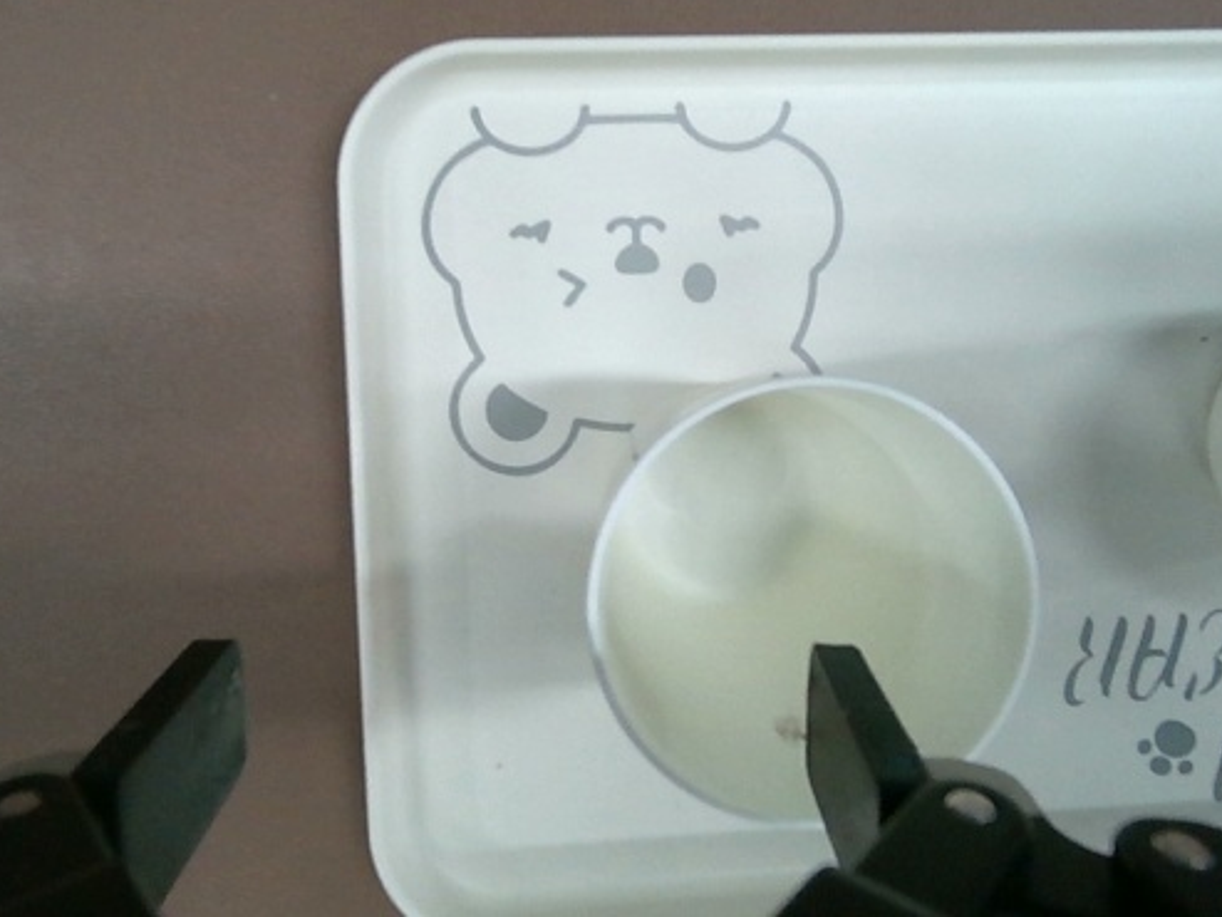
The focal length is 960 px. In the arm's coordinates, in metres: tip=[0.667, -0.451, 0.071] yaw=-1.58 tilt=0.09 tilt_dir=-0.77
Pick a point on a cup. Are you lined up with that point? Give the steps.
Cup: pixel (816, 509)
Where the gripper would land: (526, 577)
Gap right in the image ≈ 0.073 m
Gap up in the image ≈ 0.015 m
Image right, in the arm's axes = (cos(yaw), sin(yaw)) = (cos(-1.58), sin(-1.58)) = (-0.009, -1.000)
Image up, in the arm's axes = (-sin(yaw), cos(yaw)) = (1.000, -0.009)
Move = gap right · image right + gap up · image up = 0.073 · (-0.009, -1.000) + 0.015 · (1.000, -0.009) = (0.014, -0.073) m
Goal = tip + move = (0.667, -0.451) + (0.014, -0.073) = (0.681, -0.524) m
Distance to move = √(0.014² + (-0.073)²) = 0.074 m
Lined up (within 0.02 m)? 0.074 ≥ 0.02, so no
